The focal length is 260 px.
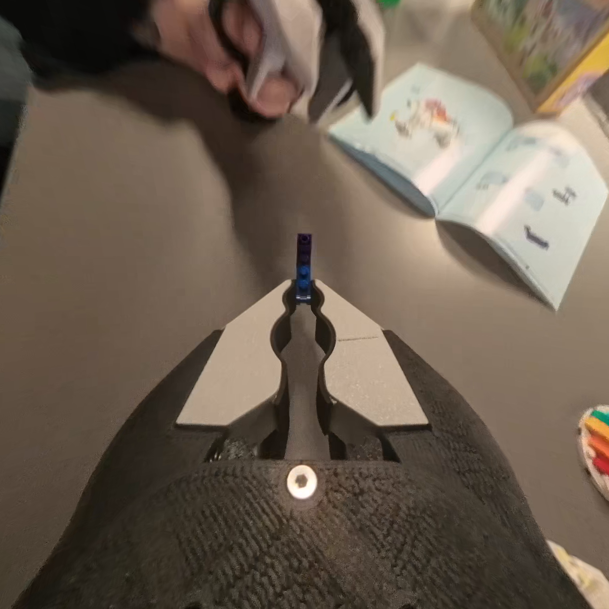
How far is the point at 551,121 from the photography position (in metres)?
0.29

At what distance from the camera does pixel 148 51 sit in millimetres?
241

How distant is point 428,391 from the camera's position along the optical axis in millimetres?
72

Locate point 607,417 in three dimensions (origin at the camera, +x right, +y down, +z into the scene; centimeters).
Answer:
(20.7, 7.7, 17.4)

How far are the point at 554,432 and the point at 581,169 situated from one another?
248 millimetres

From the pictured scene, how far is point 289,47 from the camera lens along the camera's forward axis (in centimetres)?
10.3

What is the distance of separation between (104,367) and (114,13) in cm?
27.5

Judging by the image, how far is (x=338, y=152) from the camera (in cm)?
22.9

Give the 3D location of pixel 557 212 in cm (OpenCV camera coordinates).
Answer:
(22.2, -8.1, 22.5)

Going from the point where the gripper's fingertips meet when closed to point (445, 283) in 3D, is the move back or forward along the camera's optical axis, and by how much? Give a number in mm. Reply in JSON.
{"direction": "forward", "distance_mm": 47}

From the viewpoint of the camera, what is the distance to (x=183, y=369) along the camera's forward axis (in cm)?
8.0

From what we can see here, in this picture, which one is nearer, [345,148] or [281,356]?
[281,356]

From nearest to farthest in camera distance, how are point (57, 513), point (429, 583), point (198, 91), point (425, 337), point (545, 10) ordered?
point (429, 583) → point (57, 513) → point (425, 337) → point (198, 91) → point (545, 10)

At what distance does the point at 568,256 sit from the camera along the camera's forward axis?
0.733 ft

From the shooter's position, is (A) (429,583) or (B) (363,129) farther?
(B) (363,129)

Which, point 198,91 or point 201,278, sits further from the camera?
point 198,91

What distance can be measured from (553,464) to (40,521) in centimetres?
29.0

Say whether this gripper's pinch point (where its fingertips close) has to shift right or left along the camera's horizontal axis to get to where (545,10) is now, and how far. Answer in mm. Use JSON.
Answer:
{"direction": "right", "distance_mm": 253}

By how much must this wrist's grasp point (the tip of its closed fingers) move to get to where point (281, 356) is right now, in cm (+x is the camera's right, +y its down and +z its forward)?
(-1.5, 4.6, 1.0)

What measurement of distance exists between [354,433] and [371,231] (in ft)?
0.56

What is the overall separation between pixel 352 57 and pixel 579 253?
0.841 ft

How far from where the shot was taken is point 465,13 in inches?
13.67

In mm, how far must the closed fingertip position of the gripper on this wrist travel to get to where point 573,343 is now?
220

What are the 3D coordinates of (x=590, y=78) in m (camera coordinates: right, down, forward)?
(0.299, -0.236, 0.267)

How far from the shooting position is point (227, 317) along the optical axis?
0.17 metres

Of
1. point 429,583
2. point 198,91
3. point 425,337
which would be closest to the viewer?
point 429,583

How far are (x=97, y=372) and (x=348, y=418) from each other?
0.15m
